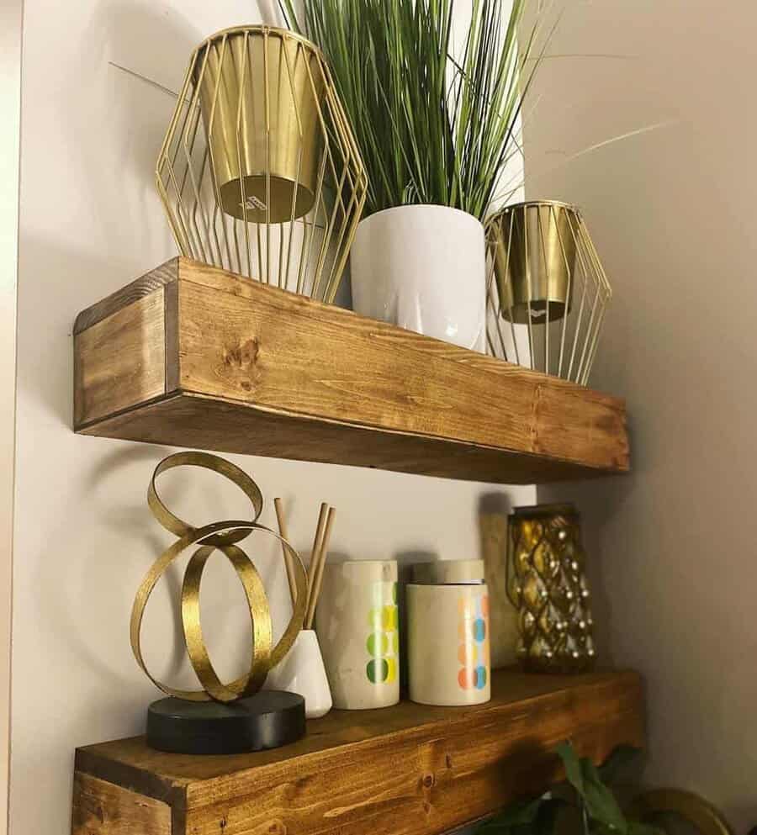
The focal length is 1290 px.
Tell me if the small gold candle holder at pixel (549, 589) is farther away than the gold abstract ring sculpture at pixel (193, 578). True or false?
true
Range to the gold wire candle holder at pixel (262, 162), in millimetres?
Maybe 1125 millimetres.
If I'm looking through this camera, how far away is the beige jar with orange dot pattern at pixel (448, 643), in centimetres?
Looks like 124.5 centimetres.
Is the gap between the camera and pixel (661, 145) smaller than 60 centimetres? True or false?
false
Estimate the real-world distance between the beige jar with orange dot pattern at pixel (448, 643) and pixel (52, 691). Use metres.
Close to 0.378 metres.
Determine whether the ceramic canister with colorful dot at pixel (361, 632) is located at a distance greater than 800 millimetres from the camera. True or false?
true
